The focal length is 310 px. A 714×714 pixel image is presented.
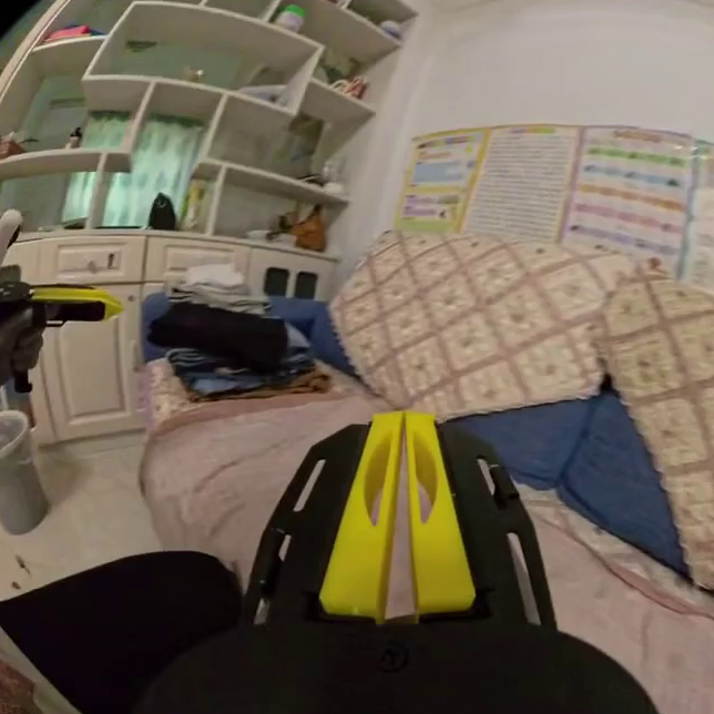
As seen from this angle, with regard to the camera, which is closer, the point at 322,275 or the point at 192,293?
the point at 192,293

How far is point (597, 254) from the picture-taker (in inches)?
27.02

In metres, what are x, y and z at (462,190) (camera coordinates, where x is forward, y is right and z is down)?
(1.402, 0.483, -0.846)

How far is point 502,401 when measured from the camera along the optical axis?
0.682 metres

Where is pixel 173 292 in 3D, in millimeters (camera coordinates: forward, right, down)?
(1043, -661, -251)

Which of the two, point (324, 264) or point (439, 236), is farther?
point (324, 264)

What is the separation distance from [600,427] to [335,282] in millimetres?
1582

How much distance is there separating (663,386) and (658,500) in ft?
0.807

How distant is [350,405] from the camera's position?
90.3cm

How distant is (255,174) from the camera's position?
4.761 feet

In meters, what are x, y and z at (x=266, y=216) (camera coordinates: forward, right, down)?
(2.122, -0.655, -0.997)

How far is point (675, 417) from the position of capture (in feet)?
1.328

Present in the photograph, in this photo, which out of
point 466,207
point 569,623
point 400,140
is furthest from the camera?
point 400,140

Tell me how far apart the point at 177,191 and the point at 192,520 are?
169.5 centimetres

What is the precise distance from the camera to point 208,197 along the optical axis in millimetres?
1452

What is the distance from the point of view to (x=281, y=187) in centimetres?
167.9

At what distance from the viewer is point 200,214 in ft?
4.763

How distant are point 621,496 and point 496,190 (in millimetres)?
1342

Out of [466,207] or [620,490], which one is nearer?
[620,490]

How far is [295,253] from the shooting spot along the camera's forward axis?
5.492ft

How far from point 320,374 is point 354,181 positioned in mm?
1382

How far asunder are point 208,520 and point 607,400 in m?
0.840

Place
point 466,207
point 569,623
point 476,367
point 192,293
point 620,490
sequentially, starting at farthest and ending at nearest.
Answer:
point 466,207
point 192,293
point 476,367
point 620,490
point 569,623
